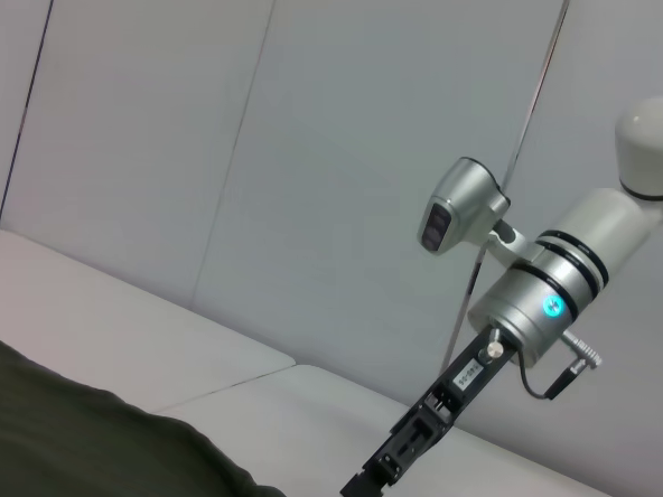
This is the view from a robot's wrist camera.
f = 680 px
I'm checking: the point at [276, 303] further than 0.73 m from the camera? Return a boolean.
true

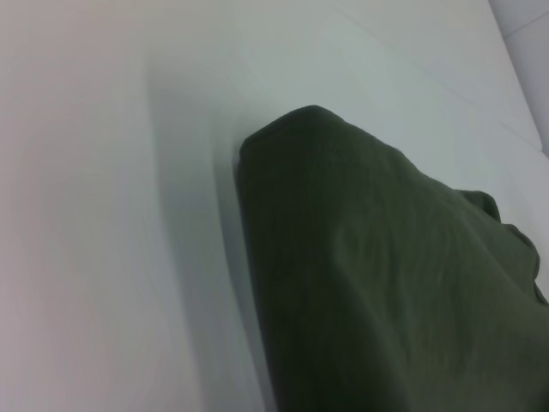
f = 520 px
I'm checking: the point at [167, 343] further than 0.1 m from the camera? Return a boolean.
true

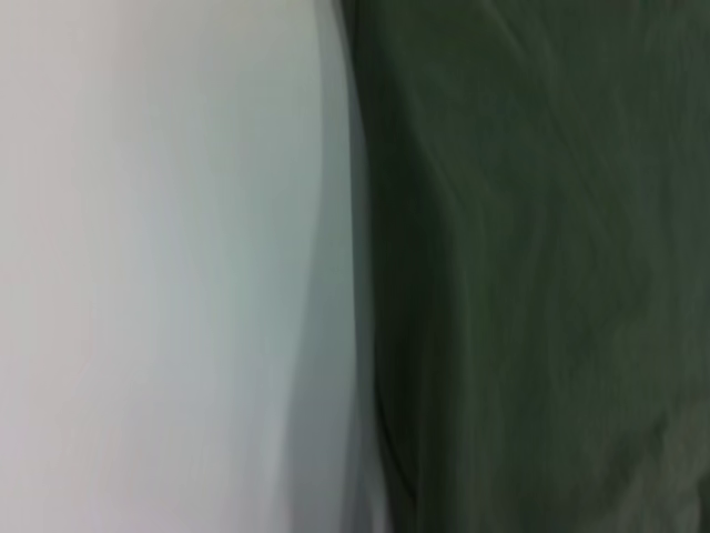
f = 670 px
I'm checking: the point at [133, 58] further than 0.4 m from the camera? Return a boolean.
false

